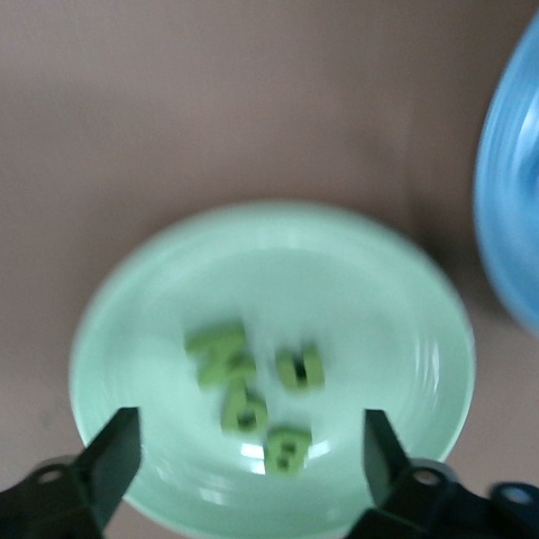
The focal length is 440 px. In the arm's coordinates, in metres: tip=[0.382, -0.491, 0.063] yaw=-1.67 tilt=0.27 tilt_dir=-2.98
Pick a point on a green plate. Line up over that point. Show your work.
Green plate: pixel (305, 274)
Where the gripper would land: (249, 353)
Offset right in the image ~ 0.029 m
Offset up in the image ~ 0.042 m
Image right, in the arm's axes = (cos(yaw), sin(yaw)) = (cos(-1.67), sin(-1.67)) = (-0.099, -0.995)
Image up, in the arm's axes = (-sin(yaw), cos(yaw)) = (0.995, -0.099)
Move = offset right * image right + offset up * image up = 0.029 * (-0.099, -0.995) + 0.042 * (0.995, -0.099) = (0.039, -0.033) m
Goal = tip + move = (0.382, -0.491) + (0.039, -0.033) = (0.421, -0.524) m
Distance to move = sqrt(0.039**2 + (-0.033)**2) = 0.051 m
Lined up before moving (within 0.02 m)? 0.051 >= 0.02, so no
